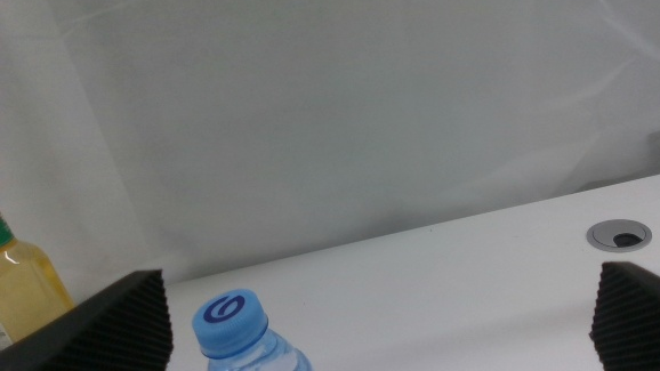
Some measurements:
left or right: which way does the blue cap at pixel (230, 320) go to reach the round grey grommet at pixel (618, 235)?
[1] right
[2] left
[1] right
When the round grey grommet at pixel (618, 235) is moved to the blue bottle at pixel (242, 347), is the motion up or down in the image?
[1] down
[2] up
[1] down
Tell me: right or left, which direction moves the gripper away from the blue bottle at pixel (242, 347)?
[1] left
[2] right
[2] right
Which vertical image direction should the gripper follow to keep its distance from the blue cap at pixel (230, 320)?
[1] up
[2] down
[1] up
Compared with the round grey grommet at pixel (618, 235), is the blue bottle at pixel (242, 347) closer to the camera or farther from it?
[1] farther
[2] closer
[2] closer
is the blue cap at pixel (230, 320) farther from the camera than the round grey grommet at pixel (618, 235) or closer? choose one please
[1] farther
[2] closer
[2] closer
